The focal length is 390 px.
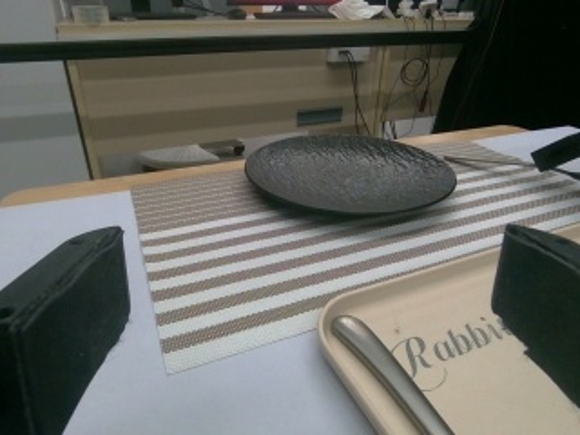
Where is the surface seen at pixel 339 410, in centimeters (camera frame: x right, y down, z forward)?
(2.3, 9.1, 18.6)

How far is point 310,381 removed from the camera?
0.20 m

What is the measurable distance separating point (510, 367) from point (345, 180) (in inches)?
9.29

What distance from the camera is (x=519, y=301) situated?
3.50 inches

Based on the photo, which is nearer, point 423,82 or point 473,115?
point 473,115

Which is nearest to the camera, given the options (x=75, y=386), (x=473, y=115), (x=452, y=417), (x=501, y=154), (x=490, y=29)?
(x=75, y=386)

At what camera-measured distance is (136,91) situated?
4.232 feet

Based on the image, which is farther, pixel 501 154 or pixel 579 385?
pixel 501 154

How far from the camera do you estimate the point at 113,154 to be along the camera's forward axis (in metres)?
1.35

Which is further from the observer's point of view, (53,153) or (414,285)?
(53,153)

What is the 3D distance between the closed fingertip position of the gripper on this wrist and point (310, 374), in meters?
0.12

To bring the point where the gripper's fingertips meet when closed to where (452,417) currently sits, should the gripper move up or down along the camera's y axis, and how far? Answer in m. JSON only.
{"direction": "down", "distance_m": 0.084}

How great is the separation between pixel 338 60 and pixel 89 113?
92.6 cm

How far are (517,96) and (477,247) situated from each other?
136.4 centimetres

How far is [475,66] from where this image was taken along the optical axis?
1.38 metres

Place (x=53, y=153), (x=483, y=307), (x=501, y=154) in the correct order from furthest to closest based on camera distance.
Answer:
(x=53, y=153), (x=501, y=154), (x=483, y=307)

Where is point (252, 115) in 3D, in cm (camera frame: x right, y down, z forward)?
(-14.6, -39.6, 151.5)

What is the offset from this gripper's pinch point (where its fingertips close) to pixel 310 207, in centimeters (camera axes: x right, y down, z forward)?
(1.4, -1.5, 21.3)

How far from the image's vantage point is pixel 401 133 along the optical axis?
1851 millimetres

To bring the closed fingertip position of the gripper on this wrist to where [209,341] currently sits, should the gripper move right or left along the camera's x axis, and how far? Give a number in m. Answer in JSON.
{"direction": "left", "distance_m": 0.049}

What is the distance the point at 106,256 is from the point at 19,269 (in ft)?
0.83

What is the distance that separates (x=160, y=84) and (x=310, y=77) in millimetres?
575

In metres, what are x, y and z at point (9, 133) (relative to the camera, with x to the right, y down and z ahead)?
(-0.861, -0.259, 1.151)

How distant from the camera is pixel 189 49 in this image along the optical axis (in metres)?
1.03

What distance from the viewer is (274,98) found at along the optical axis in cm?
152.1

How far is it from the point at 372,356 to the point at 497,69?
1.46 metres

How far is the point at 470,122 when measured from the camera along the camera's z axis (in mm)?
1469
